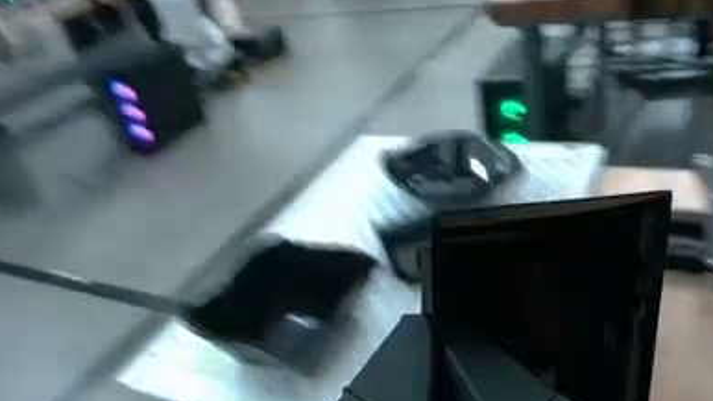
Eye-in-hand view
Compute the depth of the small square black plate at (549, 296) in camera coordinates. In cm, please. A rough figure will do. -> 12 centimeters.
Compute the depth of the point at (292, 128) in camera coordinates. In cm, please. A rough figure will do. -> 344 centimeters.
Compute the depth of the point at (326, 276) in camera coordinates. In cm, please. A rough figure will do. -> 35 centimeters.
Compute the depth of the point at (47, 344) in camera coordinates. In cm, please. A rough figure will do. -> 211 centimeters.
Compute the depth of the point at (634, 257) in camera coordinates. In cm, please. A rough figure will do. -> 12 centimeters.
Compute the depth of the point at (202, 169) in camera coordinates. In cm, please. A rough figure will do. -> 320 centimeters.
